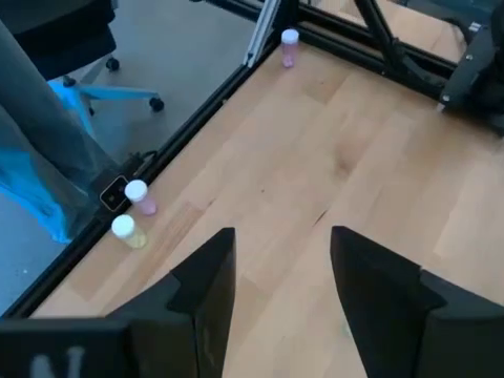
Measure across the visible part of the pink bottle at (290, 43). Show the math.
Actual size ≈ 6.2 cm
Edges: (290, 28), (290, 66)
Size in pixels = 66 - 28 = 38 px
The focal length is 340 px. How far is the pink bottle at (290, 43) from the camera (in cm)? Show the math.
Distance from the camera = focal length * actual size / size in pixels = 340 * 6.2 / 38 = 55.5 cm
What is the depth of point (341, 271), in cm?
10.0
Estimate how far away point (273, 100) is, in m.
0.57
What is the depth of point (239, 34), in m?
1.85
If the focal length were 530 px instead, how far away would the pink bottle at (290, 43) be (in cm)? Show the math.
Distance from the camera = focal length * actual size / size in pixels = 530 * 6.2 / 38 = 86.5 cm
